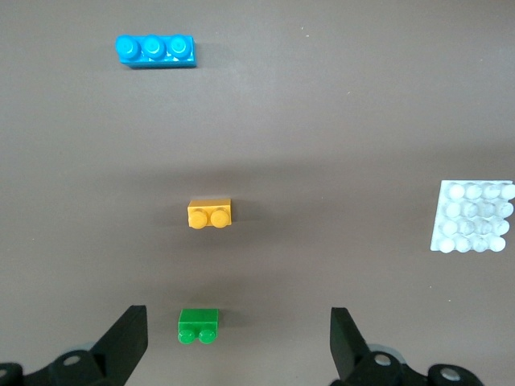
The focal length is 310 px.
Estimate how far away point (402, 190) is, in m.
0.521
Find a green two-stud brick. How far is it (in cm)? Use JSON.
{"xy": [197, 323], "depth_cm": 50.3}
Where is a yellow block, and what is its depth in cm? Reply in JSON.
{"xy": [204, 212], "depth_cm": 45.2}
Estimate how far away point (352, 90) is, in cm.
46.9
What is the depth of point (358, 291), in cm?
56.2
